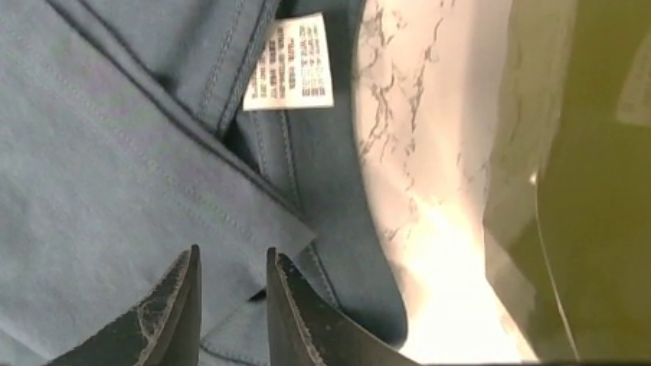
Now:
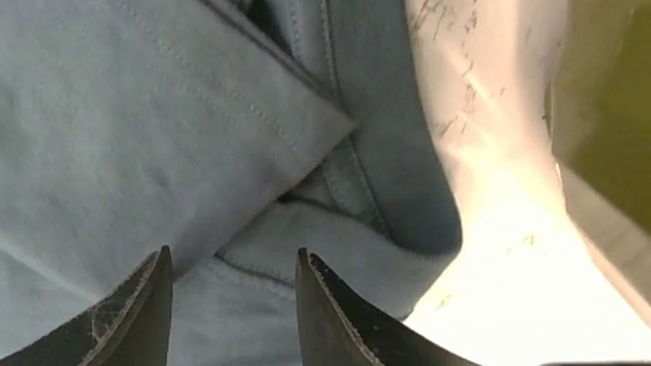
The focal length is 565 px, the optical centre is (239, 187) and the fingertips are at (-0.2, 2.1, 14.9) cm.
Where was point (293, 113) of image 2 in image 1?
[263, 223]
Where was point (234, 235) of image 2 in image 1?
[211, 328]
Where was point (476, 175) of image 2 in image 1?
[420, 274]
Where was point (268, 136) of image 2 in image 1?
[242, 242]
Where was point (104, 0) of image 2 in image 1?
[104, 128]
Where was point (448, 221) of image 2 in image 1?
[396, 313]
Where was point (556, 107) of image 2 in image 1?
[486, 217]
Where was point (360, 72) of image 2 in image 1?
[318, 188]
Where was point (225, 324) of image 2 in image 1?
out of view
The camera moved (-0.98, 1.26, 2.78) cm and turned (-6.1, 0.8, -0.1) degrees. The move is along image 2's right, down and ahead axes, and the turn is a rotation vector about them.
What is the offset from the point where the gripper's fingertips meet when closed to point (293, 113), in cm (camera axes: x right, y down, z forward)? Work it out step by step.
Same point in image 1: (263, 223)
Lens distortion: small
Corrected for the turn = (263, 223) rotated by (6.1, -0.8, 0.1) degrees = (255, 163)
Parallax in y = 163 - 113 = 50 px
Pixels from centre = 163 - 187 = -24 px
Depth = (focal length * move down - pixels from centre * move ahead) / parallax = (565 * 1.26 - (-24) * 2.78) / 50 = (711.9 - (-66.72)) / 50 = 778.62 / 50 = 15.6 cm
Right of the camera = (x - centre x) * depth / focal length = (293 - 239) * 15.6 / 565 = 1.5 cm
Down from the camera = (y - centre y) * depth / focal length = (113 - 187) * 15.6 / 565 = -2.0 cm
Offset = (right, down, depth) - fingertips = (1.5, -2.0, 15.6) - (-0.2, 2.1, 14.9) = (1.7, -4.1, 0.7) cm
Would closing now pinch that exact spot? no
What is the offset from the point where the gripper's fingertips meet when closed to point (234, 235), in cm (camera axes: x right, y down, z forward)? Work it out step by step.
Same point in image 1: (211, 328)
Lens distortion: small
Corrected for the turn = (211, 328) rotated by (6.1, -0.8, 0.1) degrees = (204, 266)
Parallax in y = 266 - 235 = 31 px
Pixels from centre = 266 - 187 = 79 px
Depth = (focal length * move down - pixels from centre * move ahead) / parallax = (565 * 1.26 - 79 * 2.78) / 31 = (711.9 - 219.62) / 31 = 492.28 / 31 = 15.9 cm
Right of the camera = (x - centre x) * depth / focal length = (234 - 239) * 15.9 / 565 = -0.1 cm
Down from the camera = (y - centre y) * depth / focal length = (235 - 187) * 15.9 / 565 = 1.4 cm
Offset = (right, down, depth) - fingertips = (-0.1, 1.4, 15.9) - (-0.2, 2.1, 14.9) = (0.1, -0.7, 1.0) cm
Would closing now pinch that exact spot? maybe
